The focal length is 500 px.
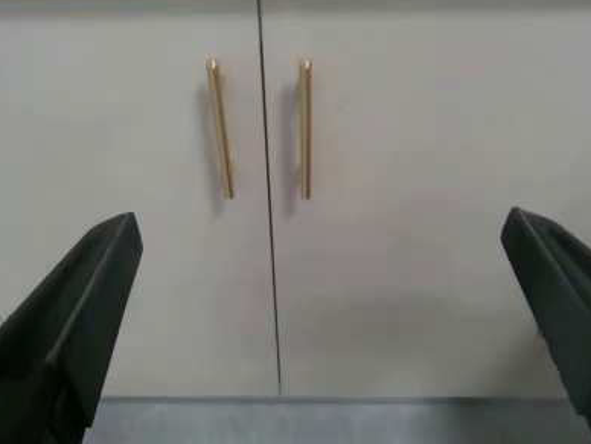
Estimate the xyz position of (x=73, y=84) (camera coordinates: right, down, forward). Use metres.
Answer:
(-0.202, -0.124, 0.455)

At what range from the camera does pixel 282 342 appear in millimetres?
719

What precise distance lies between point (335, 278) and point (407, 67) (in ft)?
0.915

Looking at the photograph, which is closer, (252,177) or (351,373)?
(252,177)

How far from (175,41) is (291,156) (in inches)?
6.03

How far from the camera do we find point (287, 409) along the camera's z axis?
0.907 m

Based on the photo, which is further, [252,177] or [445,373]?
[445,373]

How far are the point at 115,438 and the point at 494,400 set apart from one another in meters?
0.701

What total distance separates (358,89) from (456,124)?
0.343ft

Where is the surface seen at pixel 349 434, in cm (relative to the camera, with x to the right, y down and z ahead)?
(9.6, 37.9, 87.7)

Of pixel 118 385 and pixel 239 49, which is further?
pixel 118 385

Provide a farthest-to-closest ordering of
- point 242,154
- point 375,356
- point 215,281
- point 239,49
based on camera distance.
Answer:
1. point 375,356
2. point 215,281
3. point 242,154
4. point 239,49

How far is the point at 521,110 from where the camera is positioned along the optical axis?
482 mm

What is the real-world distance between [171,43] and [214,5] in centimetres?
5.0

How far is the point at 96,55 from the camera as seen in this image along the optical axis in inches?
17.19

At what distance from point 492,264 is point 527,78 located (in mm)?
247

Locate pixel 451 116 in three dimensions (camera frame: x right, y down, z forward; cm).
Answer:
(14.8, -10.0, 48.5)

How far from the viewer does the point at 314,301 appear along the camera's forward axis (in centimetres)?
65.9

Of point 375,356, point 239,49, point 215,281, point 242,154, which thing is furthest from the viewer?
point 375,356

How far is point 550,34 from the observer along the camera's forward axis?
434mm

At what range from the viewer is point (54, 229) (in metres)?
0.572

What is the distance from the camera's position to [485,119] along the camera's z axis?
1.604 ft

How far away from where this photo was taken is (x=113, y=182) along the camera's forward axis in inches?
20.78
